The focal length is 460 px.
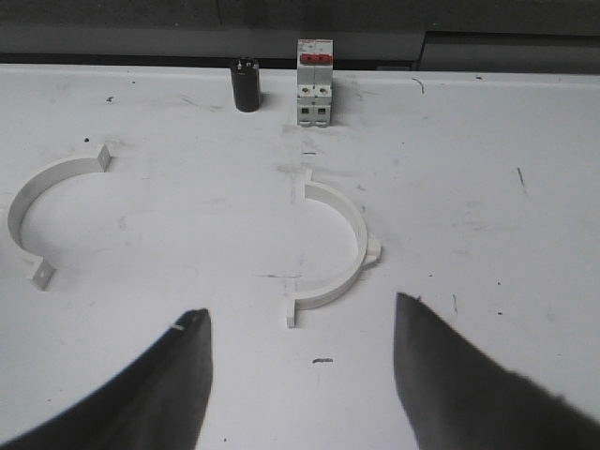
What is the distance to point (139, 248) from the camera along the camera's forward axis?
1.349 ft

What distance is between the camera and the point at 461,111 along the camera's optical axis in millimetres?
510

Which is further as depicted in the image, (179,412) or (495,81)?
(495,81)

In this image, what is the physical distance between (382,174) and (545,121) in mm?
194

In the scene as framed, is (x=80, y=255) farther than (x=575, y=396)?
Yes

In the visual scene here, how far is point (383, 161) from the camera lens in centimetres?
46.9

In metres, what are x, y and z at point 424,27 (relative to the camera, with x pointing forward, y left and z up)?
(0.500, -0.137, 0.200)

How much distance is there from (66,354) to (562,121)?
1.722 feet

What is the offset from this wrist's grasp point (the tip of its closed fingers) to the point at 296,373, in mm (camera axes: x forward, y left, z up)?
(231, 3, -88)

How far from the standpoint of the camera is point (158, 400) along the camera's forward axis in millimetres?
77

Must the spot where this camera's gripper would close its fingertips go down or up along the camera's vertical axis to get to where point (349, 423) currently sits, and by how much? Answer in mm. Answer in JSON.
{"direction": "down", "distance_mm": 115}

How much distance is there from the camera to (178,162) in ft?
1.543

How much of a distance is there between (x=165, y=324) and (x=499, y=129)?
38.6cm

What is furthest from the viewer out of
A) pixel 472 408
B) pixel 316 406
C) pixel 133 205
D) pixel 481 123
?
pixel 481 123

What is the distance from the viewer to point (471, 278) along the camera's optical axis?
1.286ft

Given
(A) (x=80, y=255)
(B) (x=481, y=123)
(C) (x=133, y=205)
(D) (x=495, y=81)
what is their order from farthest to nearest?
(D) (x=495, y=81)
(B) (x=481, y=123)
(C) (x=133, y=205)
(A) (x=80, y=255)

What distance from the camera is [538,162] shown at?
0.466 meters

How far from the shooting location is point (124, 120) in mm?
506

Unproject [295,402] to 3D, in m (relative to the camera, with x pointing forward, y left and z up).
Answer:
(0.335, 0.001, -0.136)

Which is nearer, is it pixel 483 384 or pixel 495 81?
pixel 483 384

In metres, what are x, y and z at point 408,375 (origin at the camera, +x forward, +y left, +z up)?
(0.105, -0.025, -0.036)

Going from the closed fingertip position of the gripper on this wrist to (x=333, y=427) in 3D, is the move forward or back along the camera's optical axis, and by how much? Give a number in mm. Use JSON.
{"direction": "forward", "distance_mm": 209}

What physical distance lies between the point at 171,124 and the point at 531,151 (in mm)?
378

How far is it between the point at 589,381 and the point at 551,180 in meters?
0.194

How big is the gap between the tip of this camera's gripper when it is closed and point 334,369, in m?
0.249

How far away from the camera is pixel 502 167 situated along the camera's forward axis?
46.3cm

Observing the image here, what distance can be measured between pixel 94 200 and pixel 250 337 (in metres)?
0.207
